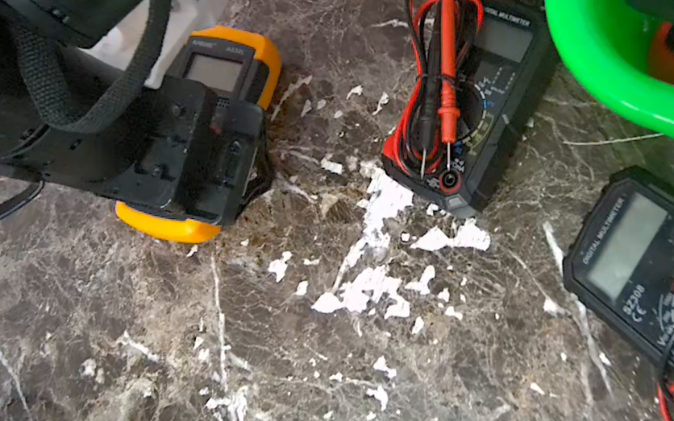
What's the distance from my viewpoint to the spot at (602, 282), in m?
0.229 metres, roughly.

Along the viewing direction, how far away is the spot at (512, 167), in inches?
The depth is 11.8 inches.

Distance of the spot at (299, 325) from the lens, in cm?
It's roughly 36.1 centimetres from the lens.

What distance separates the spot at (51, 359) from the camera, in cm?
It's about 48.9 centimetres away.

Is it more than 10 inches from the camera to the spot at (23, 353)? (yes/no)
Yes

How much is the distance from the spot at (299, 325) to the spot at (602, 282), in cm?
Straight line: 19.5 centimetres.

